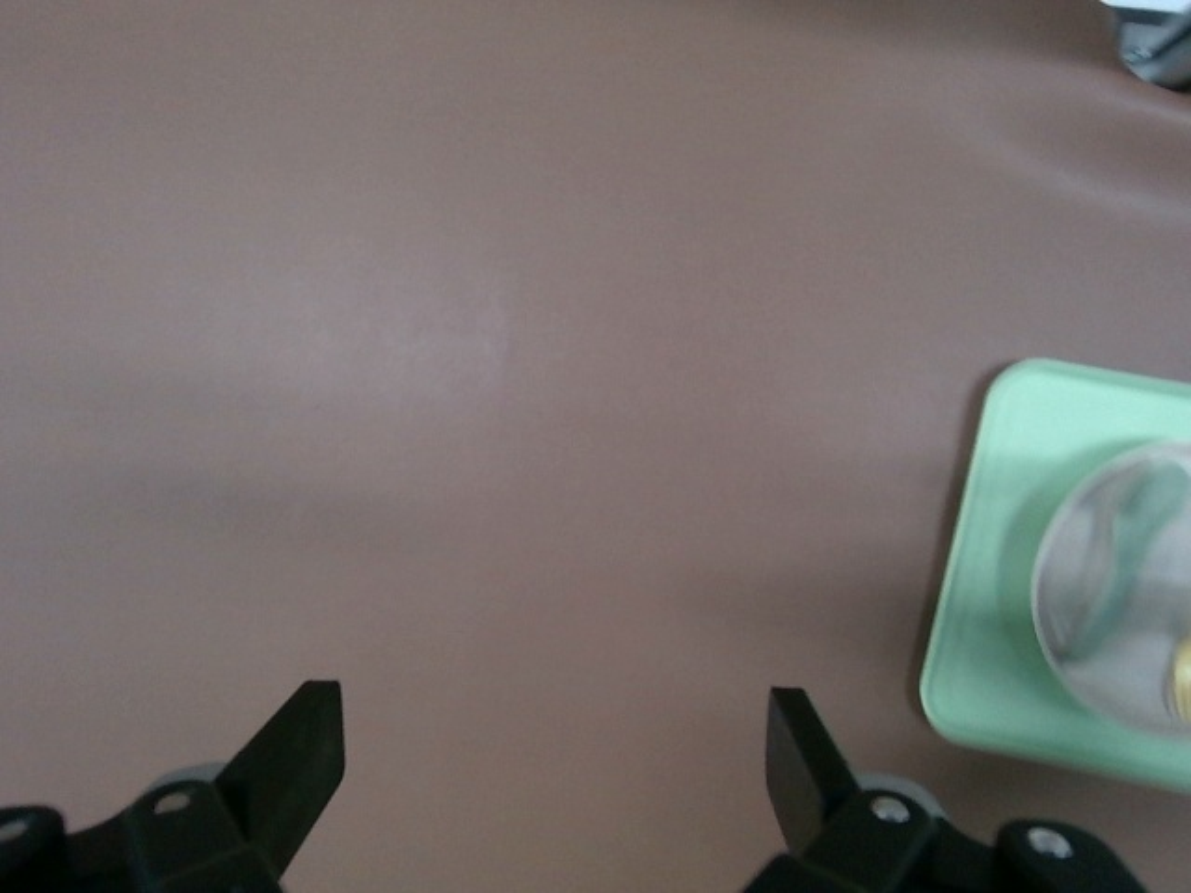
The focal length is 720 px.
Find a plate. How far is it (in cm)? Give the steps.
Pixel: (1115, 577)
Edge pixels: (1110, 462), (1110, 722)
Apparent size = 722 - 462 = 260 px
Physical size: about 17.3 cm
Distance from the camera = focal length * physical size / apparent size = 720 * 17.3 / 260 = 47.9 cm
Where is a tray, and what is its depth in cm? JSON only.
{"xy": [987, 559], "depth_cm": 49.2}
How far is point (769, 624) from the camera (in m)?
0.509
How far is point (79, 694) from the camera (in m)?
0.552
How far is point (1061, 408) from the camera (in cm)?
48.4
